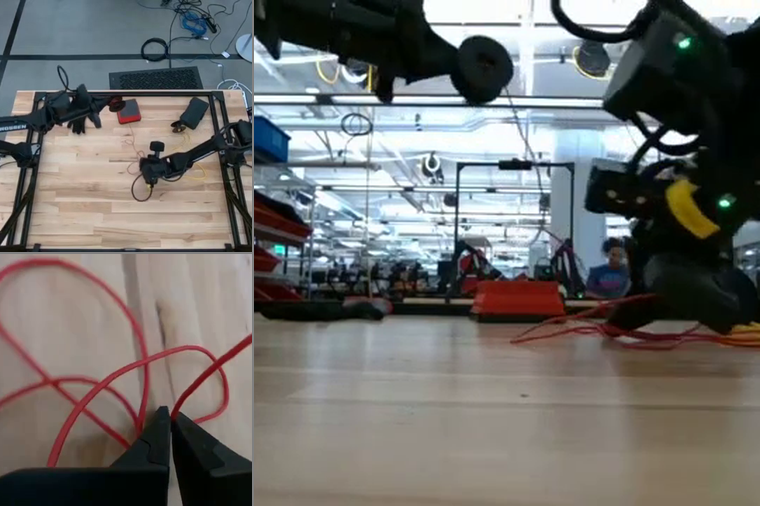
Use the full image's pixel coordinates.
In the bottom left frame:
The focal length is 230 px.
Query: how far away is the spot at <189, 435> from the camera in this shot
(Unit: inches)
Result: Roughly 3.0 in.
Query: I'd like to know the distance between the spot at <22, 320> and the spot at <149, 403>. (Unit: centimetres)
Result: Somewhere around 6.7 cm.
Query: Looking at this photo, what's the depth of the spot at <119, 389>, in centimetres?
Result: Close to 10.7 cm.
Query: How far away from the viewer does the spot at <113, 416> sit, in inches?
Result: Somewhere near 4.1 in.
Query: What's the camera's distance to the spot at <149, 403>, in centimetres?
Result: 11.1 cm or so.
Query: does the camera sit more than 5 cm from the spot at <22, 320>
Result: Yes
